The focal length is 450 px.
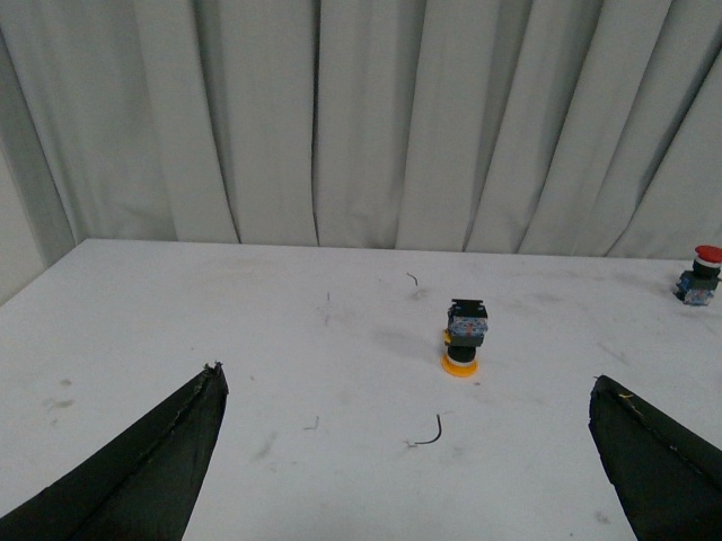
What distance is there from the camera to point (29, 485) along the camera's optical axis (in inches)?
13.80

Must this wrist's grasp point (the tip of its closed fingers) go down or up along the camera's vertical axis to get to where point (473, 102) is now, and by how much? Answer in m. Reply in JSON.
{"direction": "up", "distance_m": 0.238}

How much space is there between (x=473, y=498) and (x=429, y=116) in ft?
1.425

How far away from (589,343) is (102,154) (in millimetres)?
684

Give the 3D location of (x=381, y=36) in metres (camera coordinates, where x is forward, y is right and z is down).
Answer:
(0.520, 0.023, -0.279)

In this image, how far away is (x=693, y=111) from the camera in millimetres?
559

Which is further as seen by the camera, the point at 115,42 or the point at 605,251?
the point at 605,251

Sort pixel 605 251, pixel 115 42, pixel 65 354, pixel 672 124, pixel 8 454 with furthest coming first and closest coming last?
pixel 605 251 → pixel 672 124 → pixel 115 42 → pixel 65 354 → pixel 8 454

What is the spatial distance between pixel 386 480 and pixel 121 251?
1.768 ft

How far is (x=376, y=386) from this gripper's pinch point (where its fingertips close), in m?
0.365

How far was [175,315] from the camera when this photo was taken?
1.803ft

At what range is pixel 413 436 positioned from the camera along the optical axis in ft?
1.320

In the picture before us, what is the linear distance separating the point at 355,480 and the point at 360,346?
0.560ft

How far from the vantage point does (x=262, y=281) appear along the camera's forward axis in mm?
619

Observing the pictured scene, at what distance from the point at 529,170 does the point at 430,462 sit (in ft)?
1.390

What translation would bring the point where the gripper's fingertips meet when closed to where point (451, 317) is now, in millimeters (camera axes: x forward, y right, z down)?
(341, 80, 18)

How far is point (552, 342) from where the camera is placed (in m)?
0.528

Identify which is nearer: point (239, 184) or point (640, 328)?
point (640, 328)

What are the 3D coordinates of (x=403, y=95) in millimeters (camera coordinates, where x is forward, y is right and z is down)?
(565, 52, -229)

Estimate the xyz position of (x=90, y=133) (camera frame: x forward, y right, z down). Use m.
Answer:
(0.599, -0.364, -0.193)

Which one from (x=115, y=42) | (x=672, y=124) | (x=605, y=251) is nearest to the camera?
(x=115, y=42)

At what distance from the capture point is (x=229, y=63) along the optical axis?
1.766 ft

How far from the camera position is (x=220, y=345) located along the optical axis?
50.5cm

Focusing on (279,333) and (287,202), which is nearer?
(279,333)

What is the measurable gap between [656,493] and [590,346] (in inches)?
19.45

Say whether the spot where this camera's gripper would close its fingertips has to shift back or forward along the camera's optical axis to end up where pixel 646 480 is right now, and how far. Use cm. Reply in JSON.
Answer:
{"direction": "back", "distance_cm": 2.0}

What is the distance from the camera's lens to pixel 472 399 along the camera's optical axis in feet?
1.459
